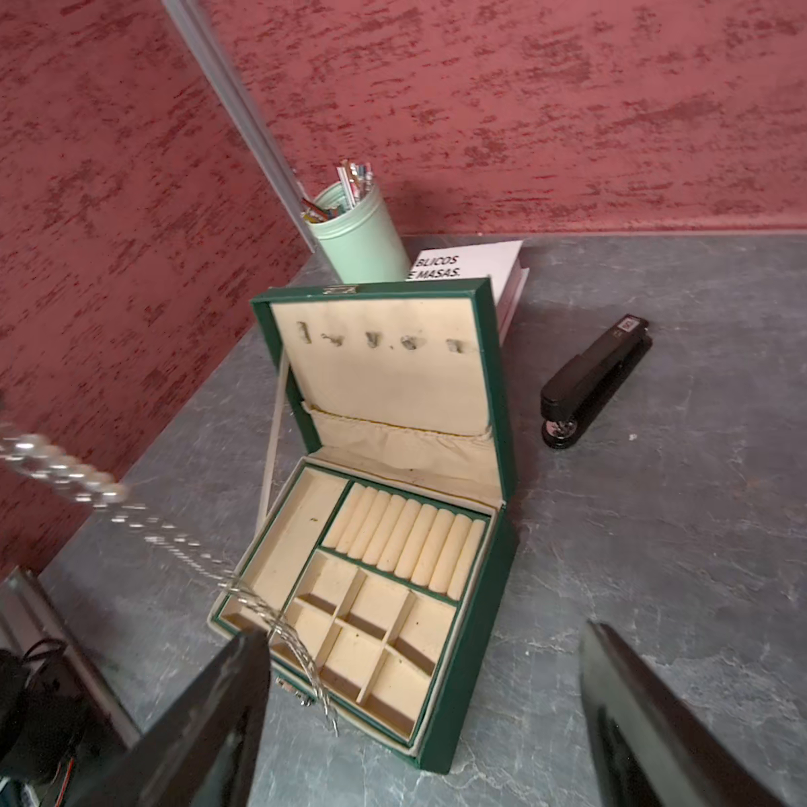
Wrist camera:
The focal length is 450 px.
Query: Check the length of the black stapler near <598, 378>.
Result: 14.8 centimetres
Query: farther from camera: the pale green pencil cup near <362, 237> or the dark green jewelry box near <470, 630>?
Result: the pale green pencil cup
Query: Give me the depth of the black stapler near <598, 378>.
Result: 43.4 centimetres
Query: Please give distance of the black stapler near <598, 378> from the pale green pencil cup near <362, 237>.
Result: 34.4 centimetres
